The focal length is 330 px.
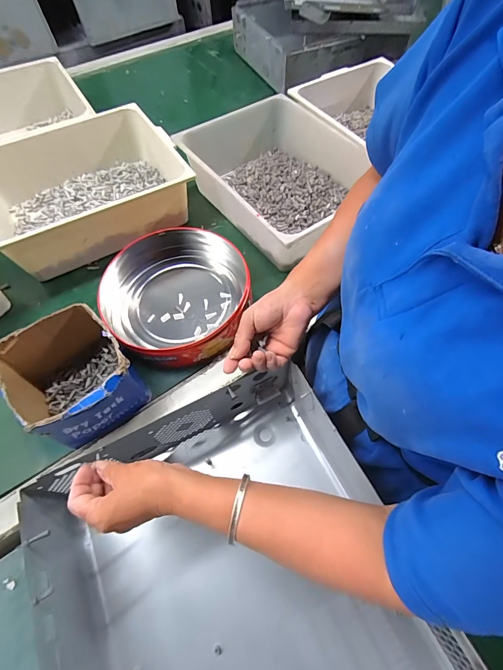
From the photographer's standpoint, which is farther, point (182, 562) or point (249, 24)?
point (249, 24)

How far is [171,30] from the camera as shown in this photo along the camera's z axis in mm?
1111

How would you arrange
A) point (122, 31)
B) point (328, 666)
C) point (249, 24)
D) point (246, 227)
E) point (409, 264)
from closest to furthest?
point (409, 264) → point (328, 666) → point (246, 227) → point (249, 24) → point (122, 31)

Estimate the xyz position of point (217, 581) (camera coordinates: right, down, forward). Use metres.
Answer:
(-0.039, 0.291, 0.402)

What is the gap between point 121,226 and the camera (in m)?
0.619

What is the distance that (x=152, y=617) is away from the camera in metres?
0.386

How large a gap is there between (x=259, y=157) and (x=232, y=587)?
2.657 feet

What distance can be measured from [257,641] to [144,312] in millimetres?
480

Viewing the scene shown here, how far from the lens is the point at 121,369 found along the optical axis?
0.430m

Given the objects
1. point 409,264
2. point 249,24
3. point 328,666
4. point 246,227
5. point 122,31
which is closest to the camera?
point 409,264

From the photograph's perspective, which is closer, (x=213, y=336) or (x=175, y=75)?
(x=213, y=336)

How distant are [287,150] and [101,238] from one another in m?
0.461

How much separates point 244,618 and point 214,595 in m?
0.042

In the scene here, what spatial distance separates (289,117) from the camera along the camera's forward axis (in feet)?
2.348

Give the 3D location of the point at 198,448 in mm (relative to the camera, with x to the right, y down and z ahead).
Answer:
(-72, 158, 475)

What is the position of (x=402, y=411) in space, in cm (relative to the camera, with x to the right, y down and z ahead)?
(10.2, 5.1, 21.8)

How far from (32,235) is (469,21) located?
593 mm

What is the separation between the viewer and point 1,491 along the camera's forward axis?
0.475 m

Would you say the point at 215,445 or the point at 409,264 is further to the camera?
the point at 215,445

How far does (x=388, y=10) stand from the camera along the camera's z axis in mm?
808

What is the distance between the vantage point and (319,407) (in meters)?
0.387

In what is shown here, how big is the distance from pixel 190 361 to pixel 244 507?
278 mm

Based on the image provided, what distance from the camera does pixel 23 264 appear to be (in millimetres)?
588
